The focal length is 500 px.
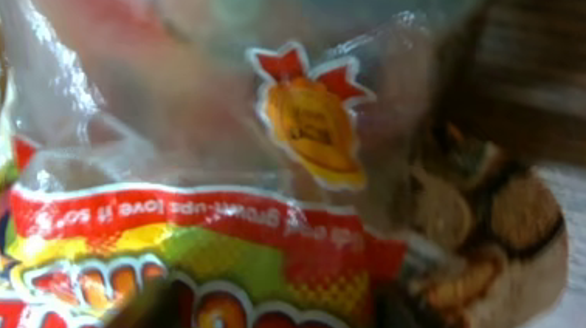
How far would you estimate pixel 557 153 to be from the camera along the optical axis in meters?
0.11

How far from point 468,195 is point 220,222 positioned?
0.185 feet

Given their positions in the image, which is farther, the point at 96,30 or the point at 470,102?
the point at 470,102

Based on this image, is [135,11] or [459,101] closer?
[135,11]

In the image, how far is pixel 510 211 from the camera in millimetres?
111

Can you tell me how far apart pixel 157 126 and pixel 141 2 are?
0.79 inches

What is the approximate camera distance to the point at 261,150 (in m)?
0.08

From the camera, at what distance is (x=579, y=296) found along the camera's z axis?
0.12 meters

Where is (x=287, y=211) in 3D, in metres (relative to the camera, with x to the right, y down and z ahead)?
(-0.001, 0.007, 0.080)

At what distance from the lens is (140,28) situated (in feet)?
0.26

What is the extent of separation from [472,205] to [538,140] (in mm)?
21

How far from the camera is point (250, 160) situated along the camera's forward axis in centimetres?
8.0

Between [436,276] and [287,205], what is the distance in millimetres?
41

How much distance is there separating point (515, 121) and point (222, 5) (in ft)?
0.23

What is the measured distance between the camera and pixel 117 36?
80 mm

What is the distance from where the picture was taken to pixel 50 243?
0.293ft

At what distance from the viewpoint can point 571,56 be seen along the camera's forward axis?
0.333 ft

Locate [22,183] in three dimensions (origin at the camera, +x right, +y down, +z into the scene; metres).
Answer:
(-0.051, 0.004, 0.093)

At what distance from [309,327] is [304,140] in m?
0.03

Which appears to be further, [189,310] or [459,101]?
[459,101]

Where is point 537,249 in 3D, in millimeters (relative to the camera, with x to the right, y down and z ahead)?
(53, 19, 113)
